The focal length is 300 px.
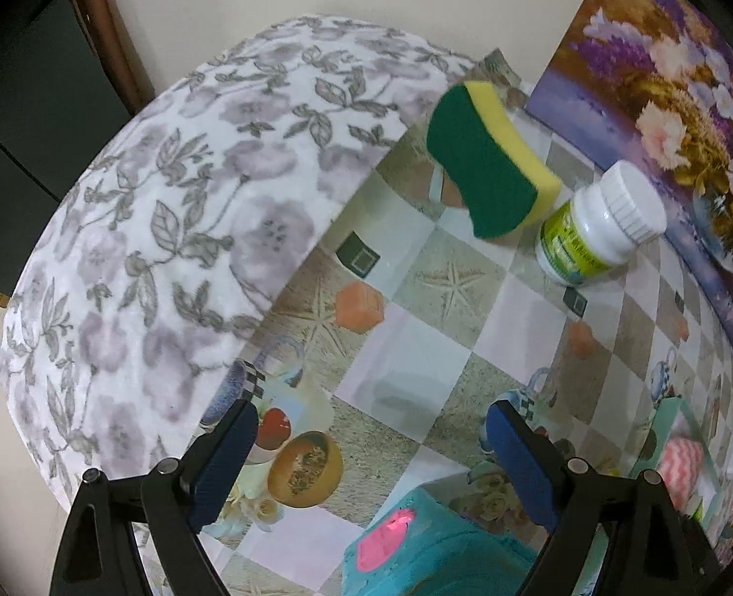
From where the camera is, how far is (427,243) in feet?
0.67

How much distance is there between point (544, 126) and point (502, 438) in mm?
348

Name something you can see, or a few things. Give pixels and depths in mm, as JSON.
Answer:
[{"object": "yellow-and-green sponge", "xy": [489, 164], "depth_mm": 161}, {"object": "teal soft pouch", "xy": [420, 568], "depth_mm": 77}, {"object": "tabletop", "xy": [411, 336], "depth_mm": 186}, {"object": "white-capped bottle", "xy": [598, 223], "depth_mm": 141}, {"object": "floral blanket", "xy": [174, 218], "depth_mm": 203}]

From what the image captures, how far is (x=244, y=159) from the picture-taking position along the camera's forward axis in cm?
22.2

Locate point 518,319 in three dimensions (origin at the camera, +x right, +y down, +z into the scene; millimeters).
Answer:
(108, 14, 196)

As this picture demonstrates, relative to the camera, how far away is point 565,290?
0.21 meters

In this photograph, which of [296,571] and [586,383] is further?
[586,383]

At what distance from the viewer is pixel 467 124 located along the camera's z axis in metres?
0.16

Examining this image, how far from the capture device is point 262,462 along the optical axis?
0.508ft

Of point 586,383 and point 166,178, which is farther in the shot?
point 166,178

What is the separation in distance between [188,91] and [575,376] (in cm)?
49.4

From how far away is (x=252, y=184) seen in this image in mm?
215

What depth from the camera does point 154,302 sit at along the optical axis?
0.598ft

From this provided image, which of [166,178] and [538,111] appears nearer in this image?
[166,178]

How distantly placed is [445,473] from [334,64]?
40.8 cm

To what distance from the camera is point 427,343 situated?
186 mm

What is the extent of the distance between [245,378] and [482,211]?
0.18 metres

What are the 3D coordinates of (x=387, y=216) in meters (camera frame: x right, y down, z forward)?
(0.014, -0.056, 0.201)
